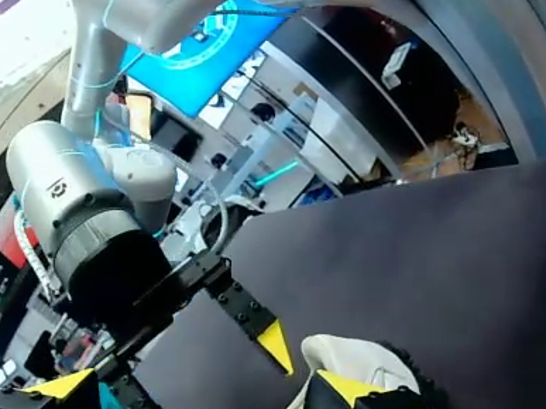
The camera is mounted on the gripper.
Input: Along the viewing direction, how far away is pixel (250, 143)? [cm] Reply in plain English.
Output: From the viewpoint of this photo, pixel (250, 143) is 240.7 centimeters away.
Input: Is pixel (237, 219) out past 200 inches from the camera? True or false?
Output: False.
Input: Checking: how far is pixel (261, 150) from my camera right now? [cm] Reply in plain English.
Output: Seen from the camera, pixel (261, 150) lies at a depth of 228.2 centimeters.
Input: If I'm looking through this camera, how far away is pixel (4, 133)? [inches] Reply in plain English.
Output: Seen from the camera, pixel (4, 133) lies at a depth of 142.3 inches.
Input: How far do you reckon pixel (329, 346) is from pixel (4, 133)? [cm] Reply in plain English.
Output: Taking depth into account, pixel (329, 346) and pixel (4, 133) are 597.3 centimeters apart.
